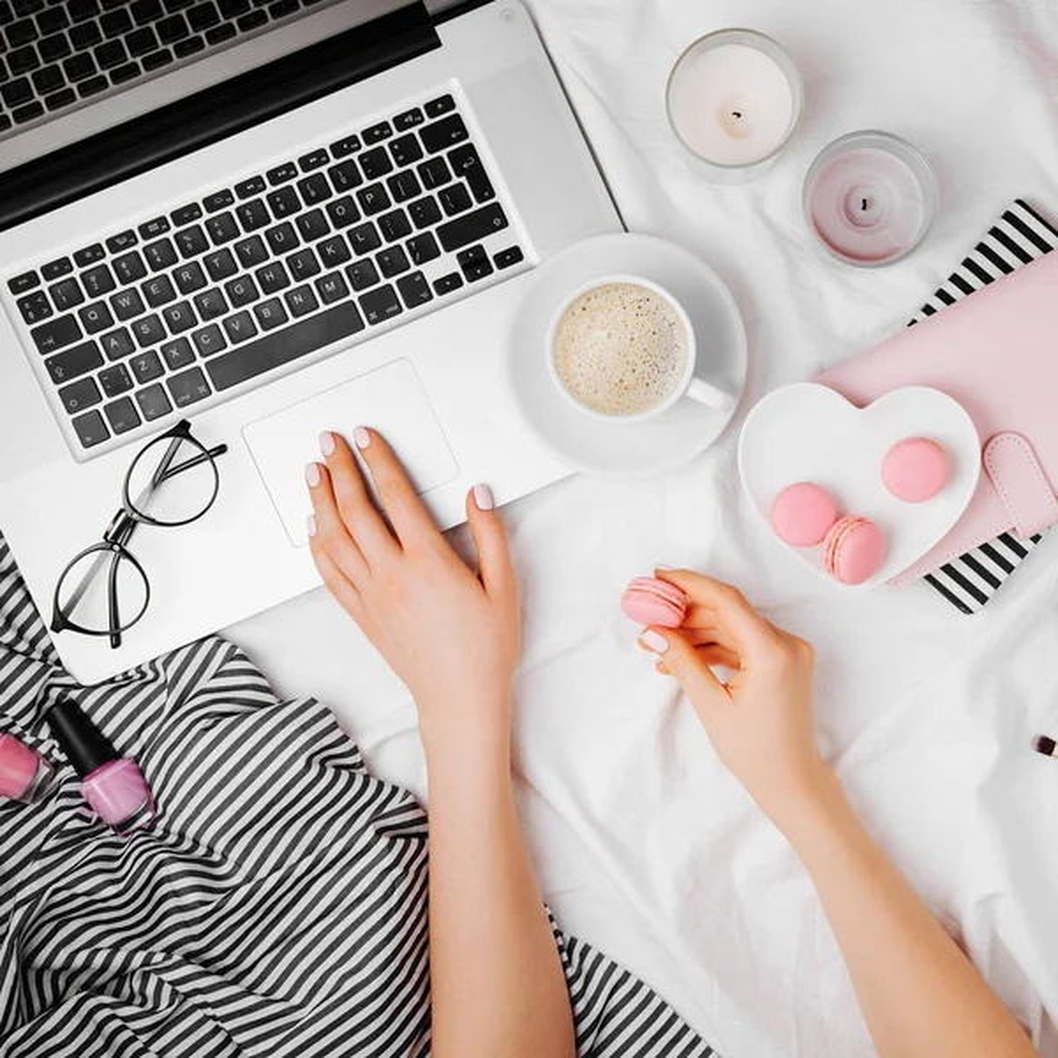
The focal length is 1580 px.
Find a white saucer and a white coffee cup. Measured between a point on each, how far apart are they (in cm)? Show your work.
White saucer: pixel (605, 436), depth ≈ 88.9 cm
White coffee cup: pixel (676, 390), depth ≈ 84.5 cm
Difference in the image plane ≈ 4.2 cm
Depth difference = 88.9 - 84.5 = 4.4 cm
Distance = √(difference in the image plane² + depth difference²) = √(4.2² + 4.4²) = 6.1 cm
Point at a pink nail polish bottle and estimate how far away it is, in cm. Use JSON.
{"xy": [103, 771], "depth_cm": 90.8}
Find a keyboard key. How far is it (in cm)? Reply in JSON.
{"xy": [284, 346], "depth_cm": 88.3}
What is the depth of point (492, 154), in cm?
88.2
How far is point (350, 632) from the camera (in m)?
0.93
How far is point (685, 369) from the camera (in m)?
0.85
